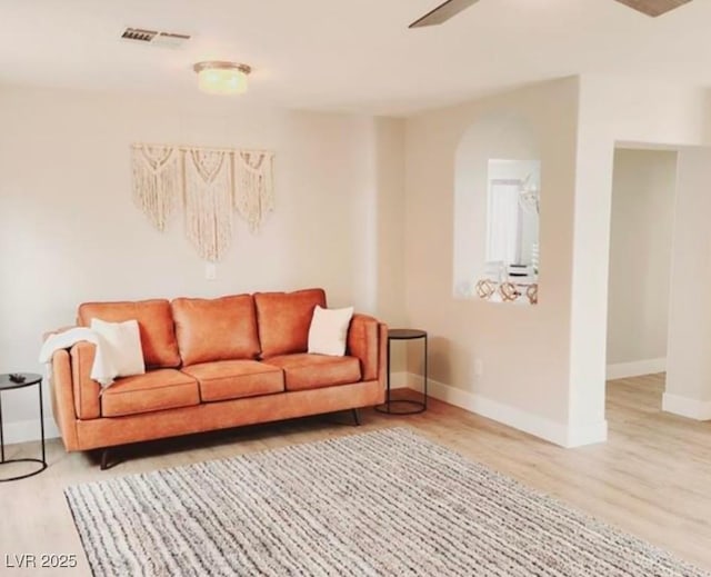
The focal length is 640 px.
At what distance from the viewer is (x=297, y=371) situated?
14.4ft

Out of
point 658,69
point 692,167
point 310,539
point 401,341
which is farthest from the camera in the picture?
point 401,341

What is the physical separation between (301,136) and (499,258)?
2.71 m

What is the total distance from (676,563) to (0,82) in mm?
4713

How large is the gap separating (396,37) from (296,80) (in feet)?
3.75

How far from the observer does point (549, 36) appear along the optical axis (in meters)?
3.13

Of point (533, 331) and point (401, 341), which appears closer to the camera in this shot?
point (533, 331)

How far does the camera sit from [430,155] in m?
5.39

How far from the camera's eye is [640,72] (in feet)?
13.1

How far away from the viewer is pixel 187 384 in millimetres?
3998

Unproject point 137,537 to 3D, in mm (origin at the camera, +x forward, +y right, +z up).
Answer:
(2930, -1007, -1147)

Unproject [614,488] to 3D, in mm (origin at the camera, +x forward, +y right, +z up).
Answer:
(3523, 1439, -1109)

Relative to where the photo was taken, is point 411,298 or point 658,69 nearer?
point 658,69

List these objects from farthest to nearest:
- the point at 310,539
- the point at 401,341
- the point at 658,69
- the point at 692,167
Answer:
the point at 401,341
the point at 692,167
the point at 658,69
the point at 310,539

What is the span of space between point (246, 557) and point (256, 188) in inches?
122

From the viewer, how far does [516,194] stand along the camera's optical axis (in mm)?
6906

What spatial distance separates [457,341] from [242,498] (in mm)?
2411

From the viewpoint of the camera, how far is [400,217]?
226 inches

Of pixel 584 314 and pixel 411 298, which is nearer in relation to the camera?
pixel 584 314

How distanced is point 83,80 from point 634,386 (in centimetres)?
521

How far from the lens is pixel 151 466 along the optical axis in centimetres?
388

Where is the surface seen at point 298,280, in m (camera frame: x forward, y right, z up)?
(5.36, -0.48, 0.07)

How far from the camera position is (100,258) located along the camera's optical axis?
181 inches
